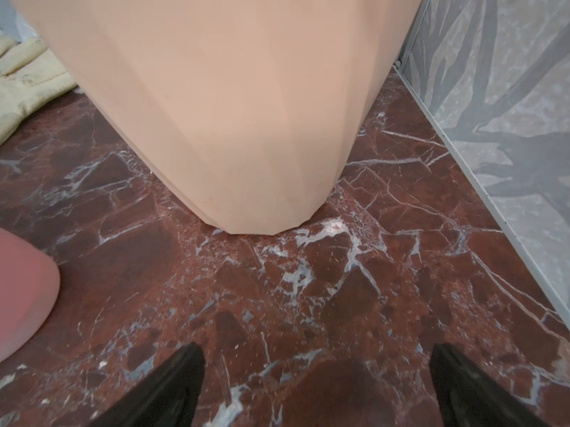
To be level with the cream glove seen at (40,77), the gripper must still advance 25 cm.
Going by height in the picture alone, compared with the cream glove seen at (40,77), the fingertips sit lower.
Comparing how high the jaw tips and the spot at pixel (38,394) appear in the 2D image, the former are higher.
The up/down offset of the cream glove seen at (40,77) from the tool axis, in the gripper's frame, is 10 cm up.
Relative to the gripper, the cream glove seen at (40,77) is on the left.
